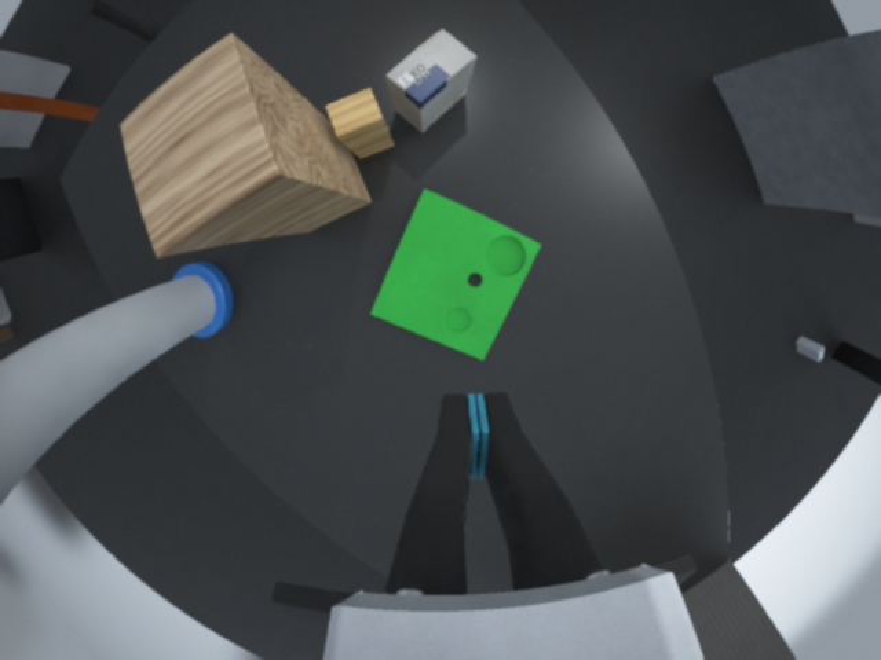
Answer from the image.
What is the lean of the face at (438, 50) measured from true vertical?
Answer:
90 deg
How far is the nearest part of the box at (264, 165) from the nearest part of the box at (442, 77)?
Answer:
5.9 centimeters
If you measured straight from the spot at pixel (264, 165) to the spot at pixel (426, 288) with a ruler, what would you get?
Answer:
24.9 centimeters
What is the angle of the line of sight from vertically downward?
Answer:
18 deg
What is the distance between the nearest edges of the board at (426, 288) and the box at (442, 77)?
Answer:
6.0 centimeters
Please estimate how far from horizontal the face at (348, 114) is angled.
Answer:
0 deg
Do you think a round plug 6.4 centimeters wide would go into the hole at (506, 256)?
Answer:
No
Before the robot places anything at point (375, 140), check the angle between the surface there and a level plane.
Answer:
90 deg
